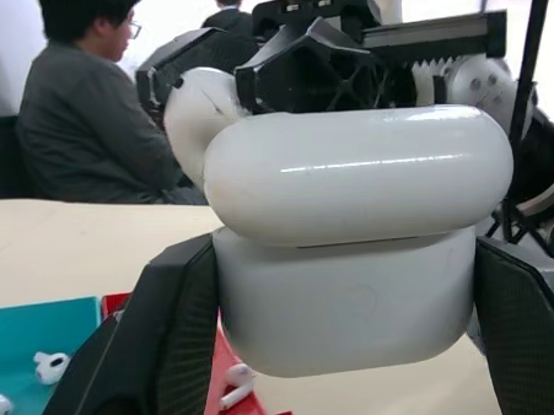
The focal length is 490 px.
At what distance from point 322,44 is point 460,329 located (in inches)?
3.13

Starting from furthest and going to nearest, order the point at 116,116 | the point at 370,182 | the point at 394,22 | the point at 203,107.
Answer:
the point at 116,116 > the point at 394,22 > the point at 203,107 > the point at 370,182

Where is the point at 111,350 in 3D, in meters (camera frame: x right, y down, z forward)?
(-0.022, 0.019, 0.065)

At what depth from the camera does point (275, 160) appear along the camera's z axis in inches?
3.11

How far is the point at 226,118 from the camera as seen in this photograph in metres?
0.114

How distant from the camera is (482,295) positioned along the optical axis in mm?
91

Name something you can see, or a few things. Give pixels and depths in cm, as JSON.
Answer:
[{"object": "open case", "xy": [348, 243], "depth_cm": 8.5}]

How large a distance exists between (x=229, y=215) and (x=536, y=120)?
0.803 feet

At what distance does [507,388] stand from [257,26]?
0.135 metres

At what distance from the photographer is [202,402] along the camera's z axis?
0.081m

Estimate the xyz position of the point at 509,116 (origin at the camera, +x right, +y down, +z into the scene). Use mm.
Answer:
(116, -46, 236)

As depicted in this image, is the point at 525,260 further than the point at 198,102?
No

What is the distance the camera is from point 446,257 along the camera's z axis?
87mm

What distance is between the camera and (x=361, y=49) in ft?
0.463

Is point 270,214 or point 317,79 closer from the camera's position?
point 270,214

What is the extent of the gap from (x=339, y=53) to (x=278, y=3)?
4.9 cm

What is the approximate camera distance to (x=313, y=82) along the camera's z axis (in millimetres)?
126

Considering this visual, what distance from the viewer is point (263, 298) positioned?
8.8 cm
